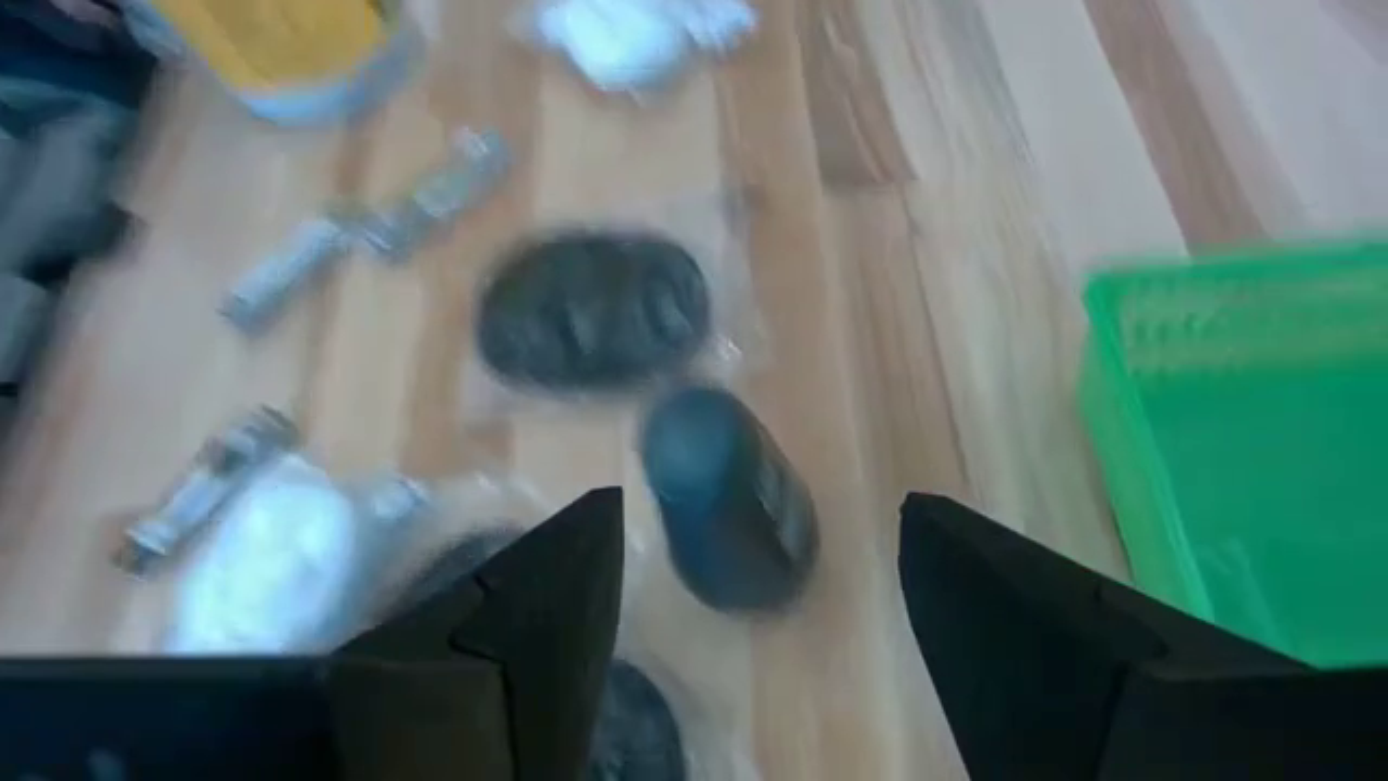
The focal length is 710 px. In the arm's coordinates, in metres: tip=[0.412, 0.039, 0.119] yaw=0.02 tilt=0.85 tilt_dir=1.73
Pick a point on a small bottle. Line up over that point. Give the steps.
Small bottle: at (727, 500)
Spot straight below the gripper: (792, 643)
Offset right in the picture ≈ -0.010 m
Offset up in the picture ≈ 0.014 m
Picture right, in the arm's axes = (cos(yaw), sin(yaw)) = (cos(0.02), sin(0.02)) = (1.000, 0.020)
Picture up, in the arm's axes = (-sin(yaw), cos(yaw)) = (-0.020, 1.000)
Move = offset right × picture right + offset up × picture up = -0.010 × (1.000, 0.020) + 0.014 × (-0.020, 1.000) = (-0.010, 0.014) m
Target = tip + move = (0.412, 0.039) + (-0.010, 0.014) = (0.402, 0.053) m
Length of the move = √((-0.010)² + 0.014²) = 0.017 m
Lined up to begin with (within 0.02 m)? 0.017 < 0.02, so yes
